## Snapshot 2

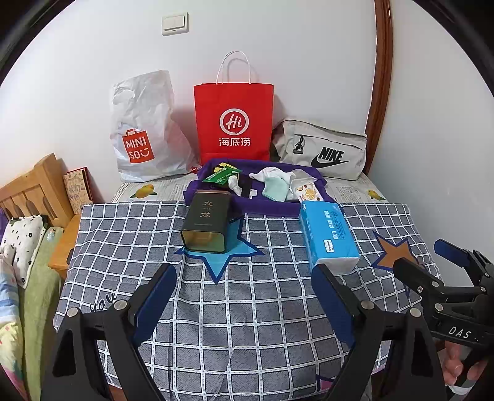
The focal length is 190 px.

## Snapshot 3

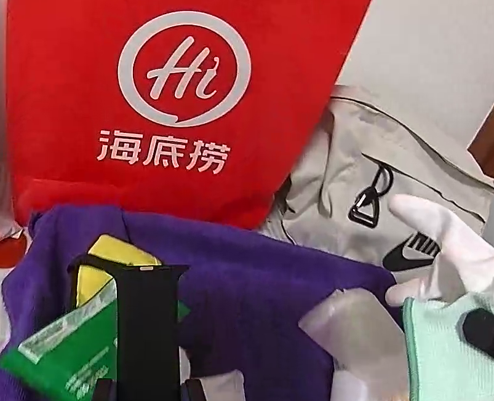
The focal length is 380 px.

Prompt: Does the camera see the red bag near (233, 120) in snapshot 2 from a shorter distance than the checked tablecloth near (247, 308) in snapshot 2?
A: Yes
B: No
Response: B

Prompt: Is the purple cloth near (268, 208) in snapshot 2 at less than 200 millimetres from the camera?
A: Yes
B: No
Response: B

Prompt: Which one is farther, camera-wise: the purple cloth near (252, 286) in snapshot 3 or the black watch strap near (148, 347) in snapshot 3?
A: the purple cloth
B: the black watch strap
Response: A

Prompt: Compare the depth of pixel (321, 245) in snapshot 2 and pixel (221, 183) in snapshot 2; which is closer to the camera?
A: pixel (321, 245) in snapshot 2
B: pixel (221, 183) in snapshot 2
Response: A

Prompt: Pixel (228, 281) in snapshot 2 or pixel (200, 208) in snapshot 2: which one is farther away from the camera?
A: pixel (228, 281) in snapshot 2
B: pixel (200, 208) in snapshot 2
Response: B

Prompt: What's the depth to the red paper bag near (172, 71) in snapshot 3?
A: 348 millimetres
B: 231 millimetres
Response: B

